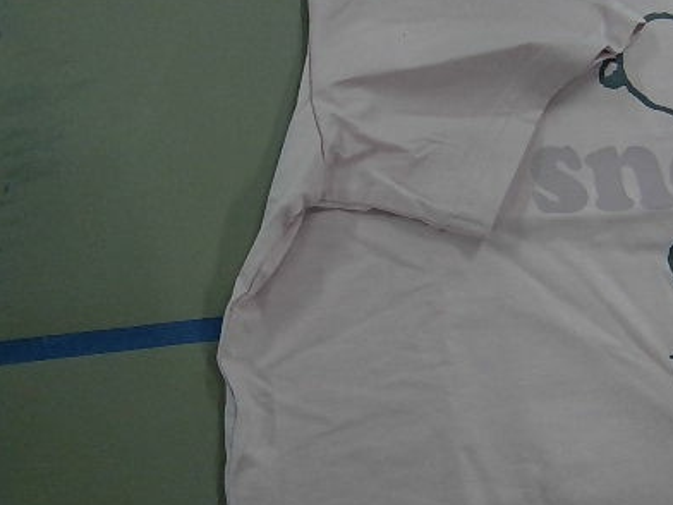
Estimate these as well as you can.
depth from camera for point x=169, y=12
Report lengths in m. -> 0.377 m
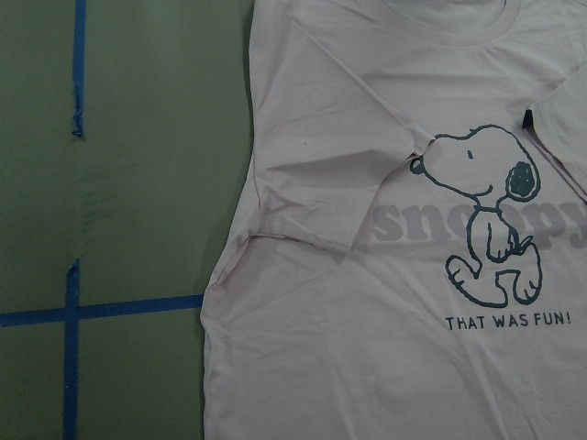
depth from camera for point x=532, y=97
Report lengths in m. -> 0.424 m
